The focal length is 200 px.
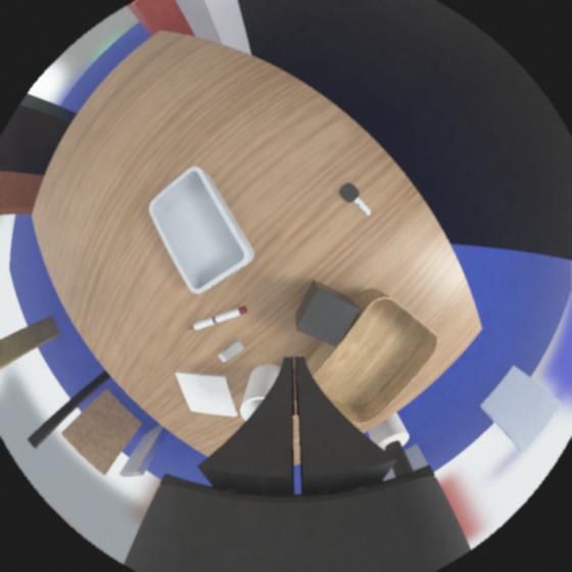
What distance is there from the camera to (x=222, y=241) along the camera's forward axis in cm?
25.5

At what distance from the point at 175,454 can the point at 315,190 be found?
2959 mm

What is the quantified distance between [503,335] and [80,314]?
2942 mm

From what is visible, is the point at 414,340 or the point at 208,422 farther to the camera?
the point at 208,422

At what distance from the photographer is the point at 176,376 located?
0.31 metres

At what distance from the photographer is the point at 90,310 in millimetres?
291

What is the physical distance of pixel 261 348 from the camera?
0.950ft

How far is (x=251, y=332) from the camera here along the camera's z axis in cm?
28.4

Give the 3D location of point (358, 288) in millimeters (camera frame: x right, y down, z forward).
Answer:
(100, 4, 267)

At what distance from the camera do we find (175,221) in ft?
0.82

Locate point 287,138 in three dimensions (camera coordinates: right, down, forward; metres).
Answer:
(0.002, -0.204, 0.225)

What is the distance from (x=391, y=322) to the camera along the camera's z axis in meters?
0.27

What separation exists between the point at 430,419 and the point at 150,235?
250.9 centimetres

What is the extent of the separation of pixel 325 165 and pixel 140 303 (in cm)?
36.3

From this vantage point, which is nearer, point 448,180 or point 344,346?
point 344,346

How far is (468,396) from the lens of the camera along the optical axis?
4.334 feet
